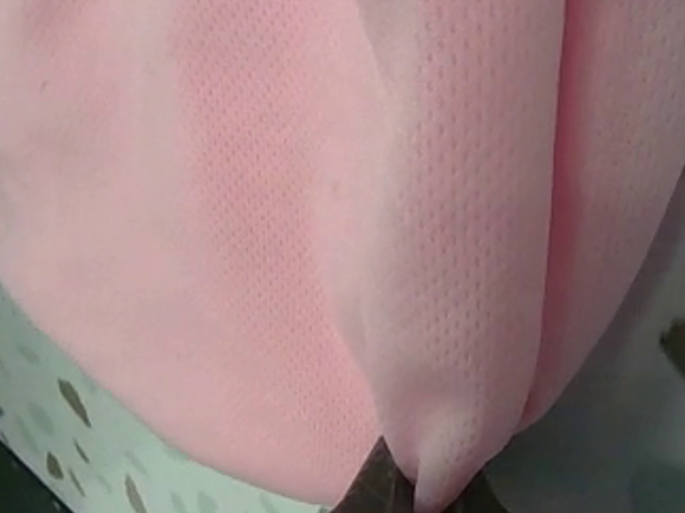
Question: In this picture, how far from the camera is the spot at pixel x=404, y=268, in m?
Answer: 0.099 metres

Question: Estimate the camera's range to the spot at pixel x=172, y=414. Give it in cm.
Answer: 18.8 centimetres

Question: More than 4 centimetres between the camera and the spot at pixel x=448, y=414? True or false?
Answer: True

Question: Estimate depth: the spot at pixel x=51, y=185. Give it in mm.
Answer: 201 millimetres

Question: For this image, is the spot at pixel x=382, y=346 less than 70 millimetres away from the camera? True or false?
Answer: False

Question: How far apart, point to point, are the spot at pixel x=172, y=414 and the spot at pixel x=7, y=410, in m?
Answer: 0.208 metres

